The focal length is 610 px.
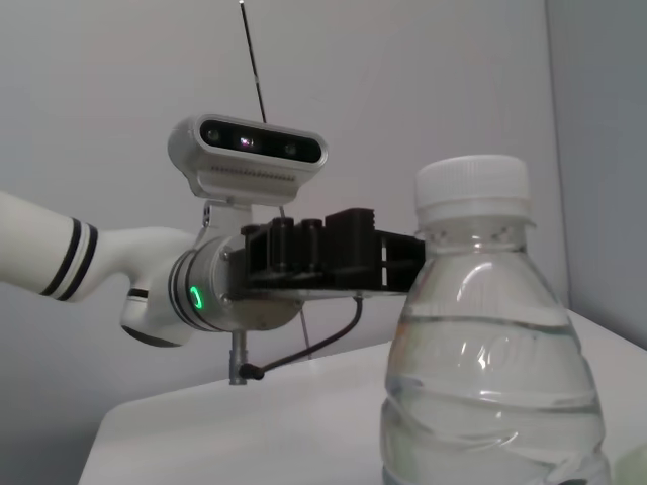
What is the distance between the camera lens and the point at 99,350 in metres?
0.743

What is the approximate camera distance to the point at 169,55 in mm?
684

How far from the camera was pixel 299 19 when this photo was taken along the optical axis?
700 millimetres

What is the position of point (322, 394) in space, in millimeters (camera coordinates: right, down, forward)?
(-8, 166, 674)

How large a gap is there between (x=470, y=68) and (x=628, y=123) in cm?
19.9

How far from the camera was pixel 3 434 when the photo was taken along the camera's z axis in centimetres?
73.8

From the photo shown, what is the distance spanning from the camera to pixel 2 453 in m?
0.742

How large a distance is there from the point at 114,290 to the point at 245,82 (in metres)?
0.290

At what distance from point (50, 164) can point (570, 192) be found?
0.621 metres

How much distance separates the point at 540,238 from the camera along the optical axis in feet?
2.666

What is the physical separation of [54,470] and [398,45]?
665 millimetres

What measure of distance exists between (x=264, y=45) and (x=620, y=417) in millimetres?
526

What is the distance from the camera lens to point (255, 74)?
0.706m

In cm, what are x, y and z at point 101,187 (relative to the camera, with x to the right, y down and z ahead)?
(-26.1, -6.5, 70.3)

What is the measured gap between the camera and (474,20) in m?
0.735

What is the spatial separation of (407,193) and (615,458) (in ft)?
1.265

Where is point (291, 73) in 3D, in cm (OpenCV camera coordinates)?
(-4.5, -19.8, 71.2)

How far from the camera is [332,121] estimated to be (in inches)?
28.86
